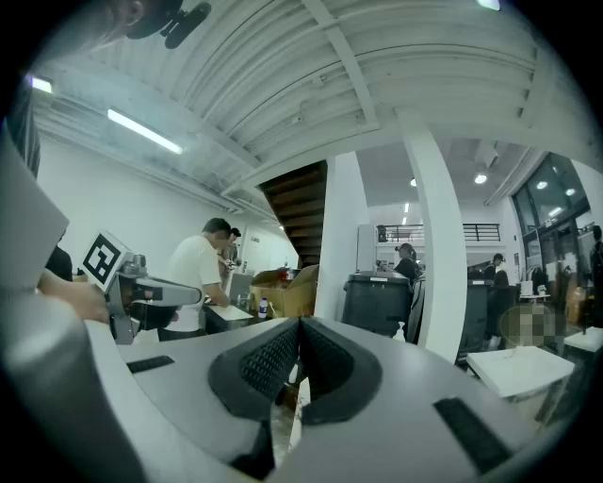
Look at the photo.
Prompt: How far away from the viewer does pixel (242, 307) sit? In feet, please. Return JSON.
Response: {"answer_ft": 4.5}

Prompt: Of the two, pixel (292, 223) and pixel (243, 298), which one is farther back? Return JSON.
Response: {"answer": "pixel (292, 223)"}

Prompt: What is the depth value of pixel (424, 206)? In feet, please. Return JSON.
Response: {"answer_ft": 2.6}

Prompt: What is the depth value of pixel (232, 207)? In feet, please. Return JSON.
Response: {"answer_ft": 9.9}

